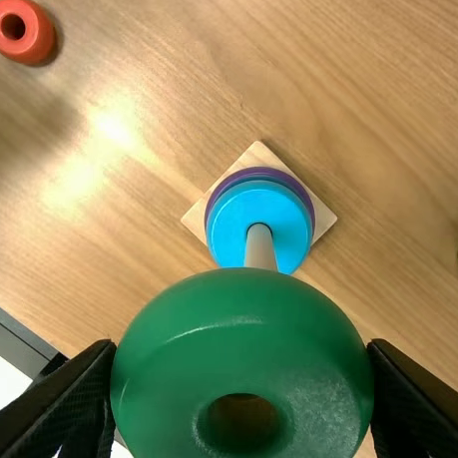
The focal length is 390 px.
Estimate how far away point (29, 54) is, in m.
0.272
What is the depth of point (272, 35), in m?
0.281
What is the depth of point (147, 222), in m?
0.309
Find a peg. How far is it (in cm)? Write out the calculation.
Location: (258, 246)
Edges: (245, 246), (273, 246)
Apparent size = 273 - 245 = 28 px
Actual size ≈ 1.4 cm
Depth = focal length · actual size / apparent size = 390 · 1.4 / 28 = 19.5 cm
